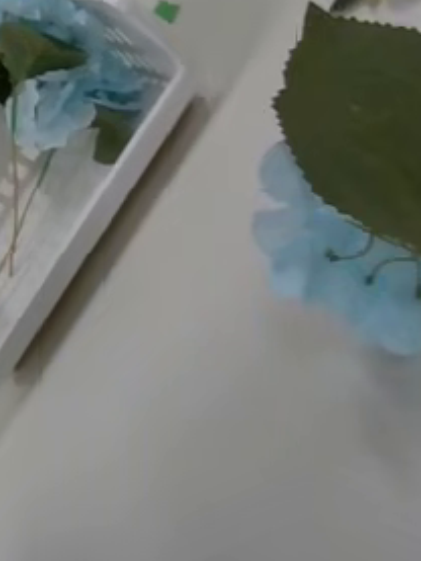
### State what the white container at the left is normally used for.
It is normally used for holding or storing items.

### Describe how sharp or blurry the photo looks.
The photo looks soft and somewhat blurry.

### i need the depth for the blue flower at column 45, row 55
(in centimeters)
About 69.2 cm.

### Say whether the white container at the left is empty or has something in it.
It has something in it.

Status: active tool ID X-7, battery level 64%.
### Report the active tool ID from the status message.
X-7

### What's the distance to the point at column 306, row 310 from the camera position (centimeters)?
It's roughly 47.1 cm from the lens.

